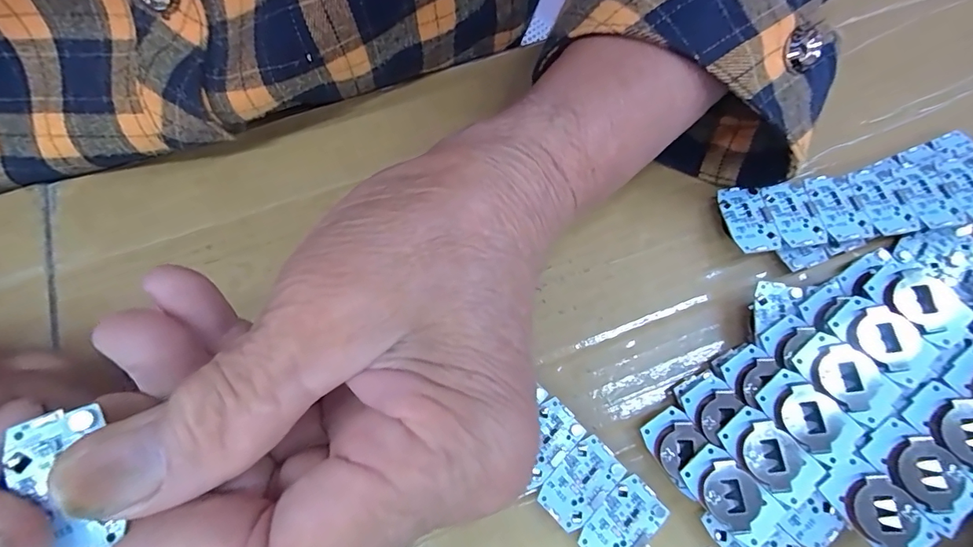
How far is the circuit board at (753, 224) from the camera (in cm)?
17.8
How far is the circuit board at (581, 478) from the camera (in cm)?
15.2
